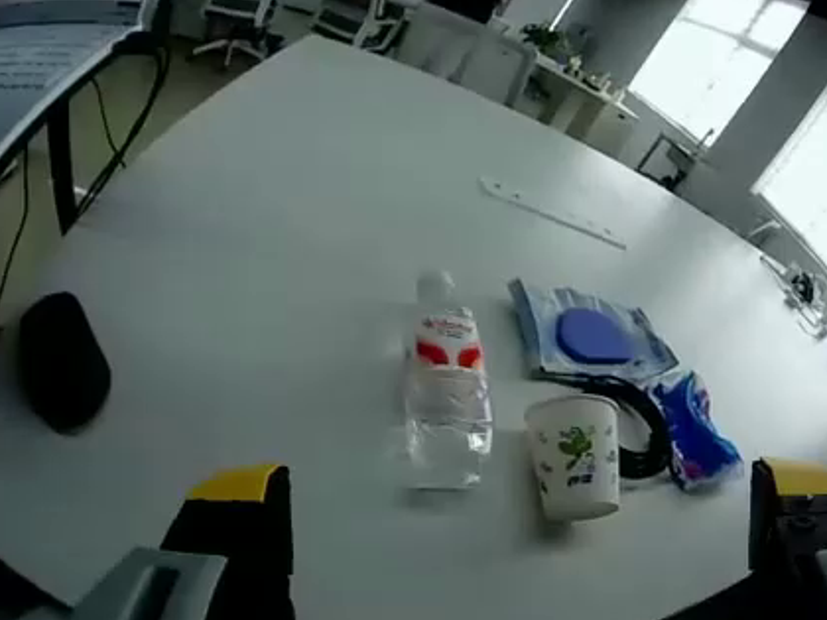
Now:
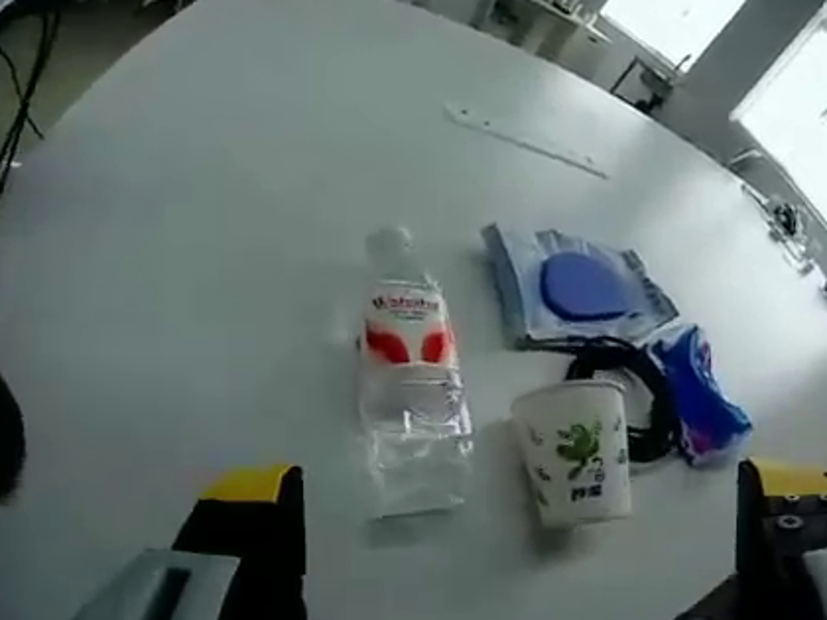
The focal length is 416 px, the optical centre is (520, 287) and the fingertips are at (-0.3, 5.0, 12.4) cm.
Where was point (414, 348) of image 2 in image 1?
[453, 355]
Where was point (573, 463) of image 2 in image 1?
[570, 457]
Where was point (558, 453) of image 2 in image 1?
[558, 449]
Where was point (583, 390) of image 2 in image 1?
[582, 401]
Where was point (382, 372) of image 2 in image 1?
[425, 373]
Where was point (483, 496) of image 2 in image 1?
[496, 486]
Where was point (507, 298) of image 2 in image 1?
[527, 339]
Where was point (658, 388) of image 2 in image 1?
[656, 424]
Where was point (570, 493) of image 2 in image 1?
[566, 480]
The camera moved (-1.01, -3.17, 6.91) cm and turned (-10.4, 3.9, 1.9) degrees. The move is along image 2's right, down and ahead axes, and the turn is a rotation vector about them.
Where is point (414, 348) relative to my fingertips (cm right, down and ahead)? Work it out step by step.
Same point in image 1: (453, 355)
Lens distortion: small
Without the rotation = (453, 355) rotated by (10.4, -3.9, -1.9) degrees = (426, 282)
Shift in y = 282 − 348 = -66 px
Pixels from centre = 282 − 287 = -5 px
Depth = (focal length × move down − pixels from centre × move ahead) ÷ shift = (416 × (-3.17) − (-5) × 6.91) ÷ (-66) = (-1318.72 − (-34.55)) ÷ (-66) = -1284.17 ÷ (-66) = 19.5 cm
Right of the camera ≈ -5.1 cm
Down from the camera ≈ 3.0 cm
Offset = (right, down, depth) − fingertips = (-5.1, 3.0, 19.5) − (-0.3, 5.0, 12.4) = (-4.8, -2.0, 7.1) cm
Is that point where the fingertips would close? no
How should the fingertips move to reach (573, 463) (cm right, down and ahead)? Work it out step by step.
Same point in image 1: (570, 457)
Lens distortion: small
Without the rotation = (570, 457) rotated by (10.4, -3.9, -1.9) degrees = (544, 372)
Shift in y = 372 − 463 = -91 px
Pixels from centre = 372 − 287 = 85 px
Depth = (focal length × move down − pixels from centre × move ahead) ÷ shift = (416 × (-3.17) − 85 × 6.91) ÷ (-91) = (-1318.72 − 587.35) ÷ (-91) = -1906.07 ÷ (-91) = 20.9 cm
Right of the camera ≈ 2.9 cm
Down from the camera ≈ 9.6 cm
Offset = (right, down, depth) − fingertips = (2.9, 9.6, 20.9) − (-0.3, 5.0, 12.4) = (3.2, 4.6, 8.5) cm
Is that point where the fingertips would close? no
